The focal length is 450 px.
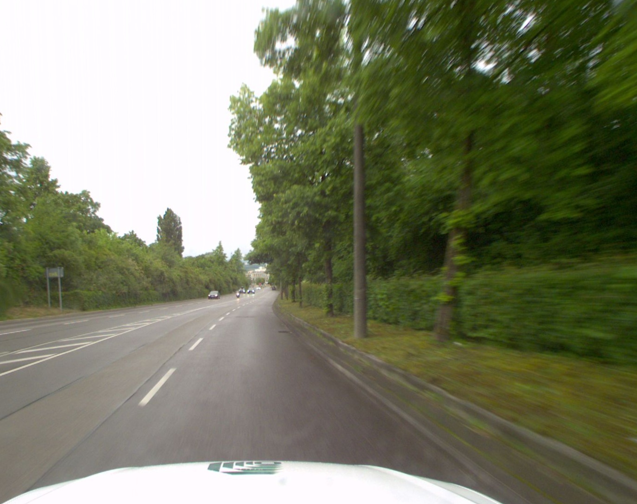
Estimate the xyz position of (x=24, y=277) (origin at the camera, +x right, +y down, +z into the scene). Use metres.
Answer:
(-18.91, 1.49, 26.01)

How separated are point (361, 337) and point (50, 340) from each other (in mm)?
9570

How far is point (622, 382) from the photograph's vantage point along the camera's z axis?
193 inches

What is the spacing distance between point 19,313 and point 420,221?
22175 millimetres

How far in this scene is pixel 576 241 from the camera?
1188 cm

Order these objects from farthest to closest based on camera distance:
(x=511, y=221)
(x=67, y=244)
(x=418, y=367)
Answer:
(x=67, y=244) → (x=511, y=221) → (x=418, y=367)

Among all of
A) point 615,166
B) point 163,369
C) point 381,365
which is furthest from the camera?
point 615,166

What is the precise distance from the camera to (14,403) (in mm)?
5364

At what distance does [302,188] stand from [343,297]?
4749 mm

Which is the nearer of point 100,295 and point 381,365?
point 381,365

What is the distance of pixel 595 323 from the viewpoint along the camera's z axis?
5.64m

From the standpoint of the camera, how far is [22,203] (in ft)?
88.4

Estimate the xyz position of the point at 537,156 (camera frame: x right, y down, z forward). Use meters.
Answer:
(3.45, -1.50, 8.35)

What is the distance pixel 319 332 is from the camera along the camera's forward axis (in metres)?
13.6

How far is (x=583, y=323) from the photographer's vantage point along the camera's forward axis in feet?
19.0

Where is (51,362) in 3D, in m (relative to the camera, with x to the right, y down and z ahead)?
(-5.79, 2.33, 8.70)

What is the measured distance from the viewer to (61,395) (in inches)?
236

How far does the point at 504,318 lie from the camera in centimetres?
708

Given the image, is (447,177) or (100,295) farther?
(100,295)

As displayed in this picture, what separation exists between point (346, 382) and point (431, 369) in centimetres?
155

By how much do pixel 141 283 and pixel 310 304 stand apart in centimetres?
2587

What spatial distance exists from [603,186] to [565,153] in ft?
10.1

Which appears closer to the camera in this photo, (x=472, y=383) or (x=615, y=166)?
(x=472, y=383)
